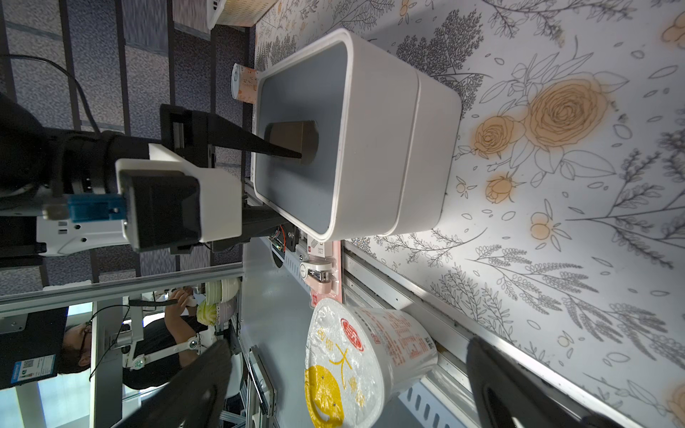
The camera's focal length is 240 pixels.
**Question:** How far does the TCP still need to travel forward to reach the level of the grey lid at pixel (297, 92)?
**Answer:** 14.6 cm.

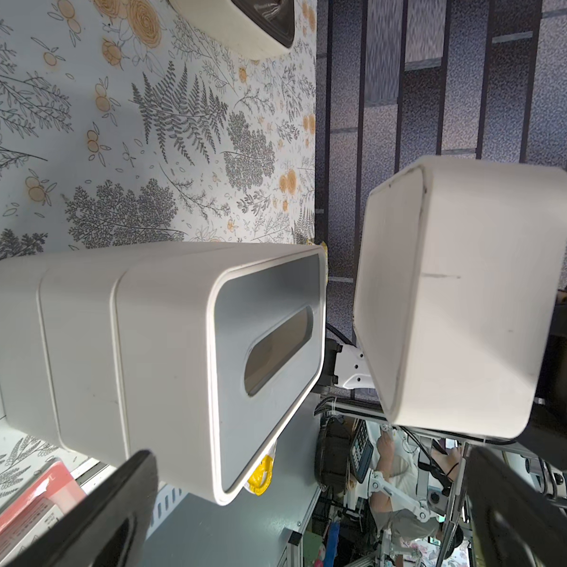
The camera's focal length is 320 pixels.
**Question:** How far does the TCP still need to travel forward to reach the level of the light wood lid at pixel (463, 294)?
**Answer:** 5.2 cm.

